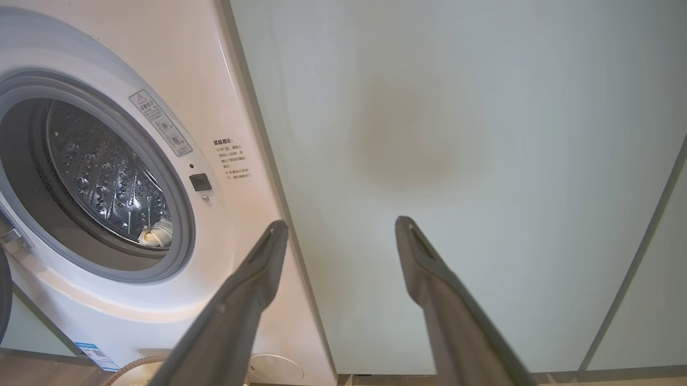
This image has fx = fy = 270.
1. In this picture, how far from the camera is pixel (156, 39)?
Roughly 23.4 cm from the viewpoint.
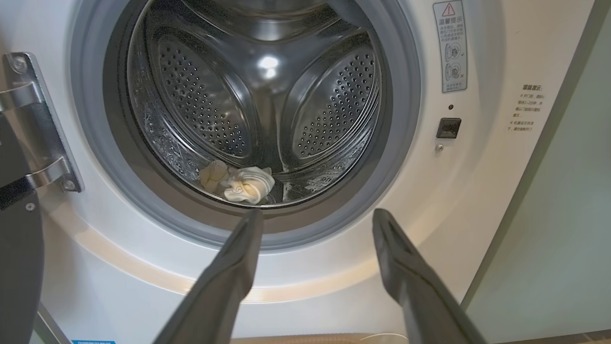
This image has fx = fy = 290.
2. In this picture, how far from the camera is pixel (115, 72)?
Roughly 26.8 cm from the viewpoint.
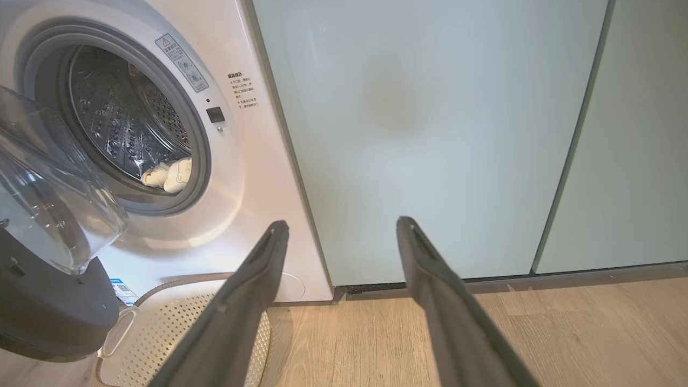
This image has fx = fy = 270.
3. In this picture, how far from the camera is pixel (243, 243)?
Roughly 53.2 cm from the viewpoint.
